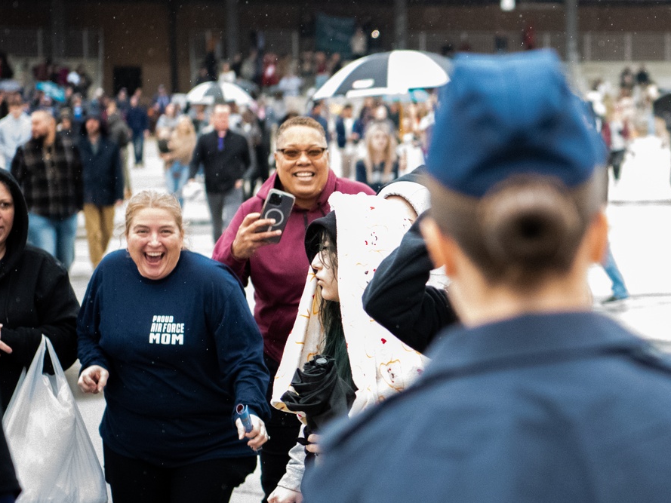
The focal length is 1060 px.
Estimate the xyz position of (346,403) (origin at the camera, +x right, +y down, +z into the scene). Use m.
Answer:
(0.03, 0.46, 3.18)

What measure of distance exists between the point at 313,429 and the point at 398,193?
80 cm

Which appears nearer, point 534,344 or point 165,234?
point 534,344

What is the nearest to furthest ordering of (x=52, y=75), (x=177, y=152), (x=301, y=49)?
(x=177, y=152) → (x=52, y=75) → (x=301, y=49)

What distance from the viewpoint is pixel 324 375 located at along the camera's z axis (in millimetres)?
3144

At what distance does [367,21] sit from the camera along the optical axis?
1821 inches

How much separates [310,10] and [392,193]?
1755 inches

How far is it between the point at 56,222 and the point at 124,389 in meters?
6.31

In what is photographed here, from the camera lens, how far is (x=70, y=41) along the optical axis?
4480 cm

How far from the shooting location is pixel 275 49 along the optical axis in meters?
46.5

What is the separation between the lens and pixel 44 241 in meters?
9.56

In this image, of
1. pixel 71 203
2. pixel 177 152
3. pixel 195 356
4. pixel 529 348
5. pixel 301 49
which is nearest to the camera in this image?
pixel 529 348

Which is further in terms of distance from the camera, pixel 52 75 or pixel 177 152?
pixel 52 75

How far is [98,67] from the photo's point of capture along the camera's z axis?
45.2 m

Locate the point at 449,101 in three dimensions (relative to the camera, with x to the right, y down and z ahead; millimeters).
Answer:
(130, -171, 1203)

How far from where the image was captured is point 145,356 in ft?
12.1

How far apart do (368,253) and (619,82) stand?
150 ft

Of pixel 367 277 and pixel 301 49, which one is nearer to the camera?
pixel 367 277

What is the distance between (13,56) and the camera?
143 feet

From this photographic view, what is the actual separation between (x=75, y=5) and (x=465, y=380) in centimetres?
4631

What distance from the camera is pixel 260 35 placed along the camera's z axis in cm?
4564

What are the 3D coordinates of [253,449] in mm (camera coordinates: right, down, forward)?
(-286, 697, 3701)

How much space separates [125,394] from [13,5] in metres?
43.7
